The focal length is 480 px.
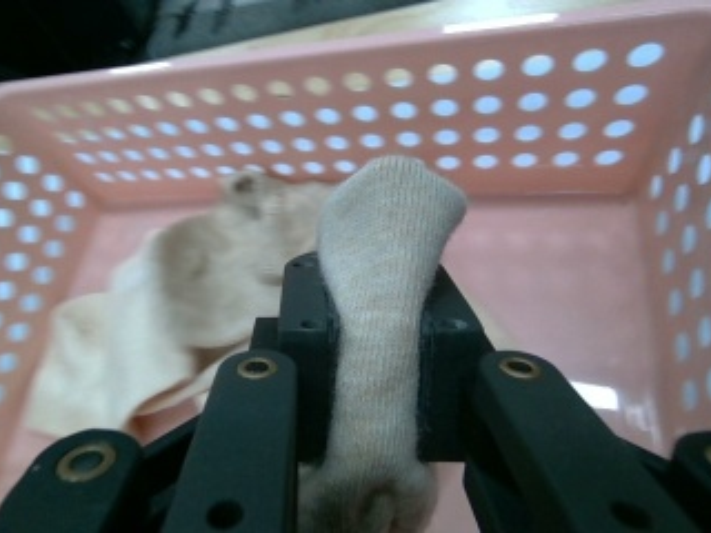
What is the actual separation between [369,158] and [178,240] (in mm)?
94

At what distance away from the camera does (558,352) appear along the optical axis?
18.4 cm

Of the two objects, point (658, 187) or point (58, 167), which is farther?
point (58, 167)

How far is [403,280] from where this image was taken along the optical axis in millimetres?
88

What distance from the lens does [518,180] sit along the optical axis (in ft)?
0.683

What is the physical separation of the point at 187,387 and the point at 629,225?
186 mm

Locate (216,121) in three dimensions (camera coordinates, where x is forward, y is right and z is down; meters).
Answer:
(0.201, -0.059, -0.062)

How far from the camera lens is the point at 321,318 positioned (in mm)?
84

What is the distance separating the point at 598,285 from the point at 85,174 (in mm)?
249

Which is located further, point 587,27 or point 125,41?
point 125,41

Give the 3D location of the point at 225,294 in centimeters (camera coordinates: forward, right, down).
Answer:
(20.5, -5.6, 1.2)

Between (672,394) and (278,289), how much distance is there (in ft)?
0.480

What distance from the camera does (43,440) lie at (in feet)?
0.697

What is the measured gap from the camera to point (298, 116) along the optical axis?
7.59 inches

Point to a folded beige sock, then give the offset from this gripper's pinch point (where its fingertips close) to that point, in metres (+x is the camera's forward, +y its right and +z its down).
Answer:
(381, 298), offset (-0.026, 0.004, -0.001)

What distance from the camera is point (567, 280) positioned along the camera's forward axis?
0.195 m

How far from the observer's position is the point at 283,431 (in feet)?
0.199

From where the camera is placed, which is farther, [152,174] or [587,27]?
[152,174]
